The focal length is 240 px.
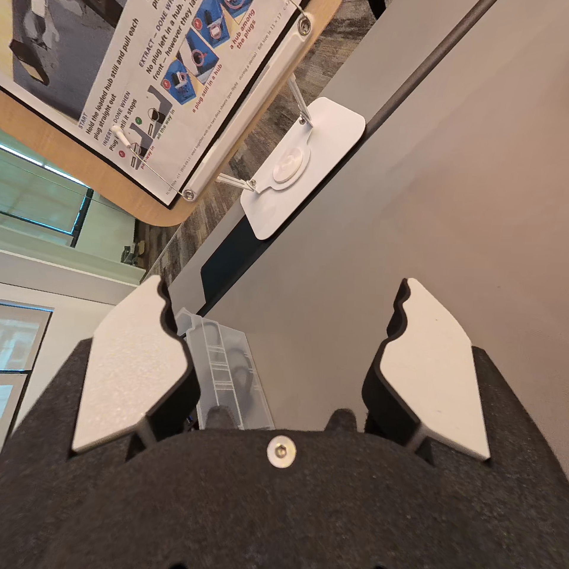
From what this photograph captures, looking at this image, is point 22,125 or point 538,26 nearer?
point 538,26

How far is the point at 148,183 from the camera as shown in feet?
0.916

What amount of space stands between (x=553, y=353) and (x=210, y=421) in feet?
0.688

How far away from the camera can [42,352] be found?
2266 mm

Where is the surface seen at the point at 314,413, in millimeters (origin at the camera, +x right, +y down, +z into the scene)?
(31, 132, 245)

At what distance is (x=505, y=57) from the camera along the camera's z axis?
0.731 feet

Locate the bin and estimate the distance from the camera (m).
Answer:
(228, 372), 0.273 m

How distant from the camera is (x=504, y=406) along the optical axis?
62 mm

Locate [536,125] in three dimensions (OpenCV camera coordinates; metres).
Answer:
(0.202, -0.128, 0.191)

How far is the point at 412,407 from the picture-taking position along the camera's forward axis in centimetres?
6.2

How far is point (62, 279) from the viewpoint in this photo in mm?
2601

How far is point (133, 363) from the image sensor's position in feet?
0.235

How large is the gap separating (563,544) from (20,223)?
4.642m

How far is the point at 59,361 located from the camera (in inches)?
90.68

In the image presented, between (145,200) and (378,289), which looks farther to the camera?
(145,200)

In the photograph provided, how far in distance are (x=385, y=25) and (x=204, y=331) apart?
50.2 centimetres

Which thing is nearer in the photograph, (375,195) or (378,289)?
(378,289)

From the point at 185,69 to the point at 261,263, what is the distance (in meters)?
0.235

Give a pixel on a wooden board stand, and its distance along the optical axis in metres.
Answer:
(133, 200), 0.293 metres
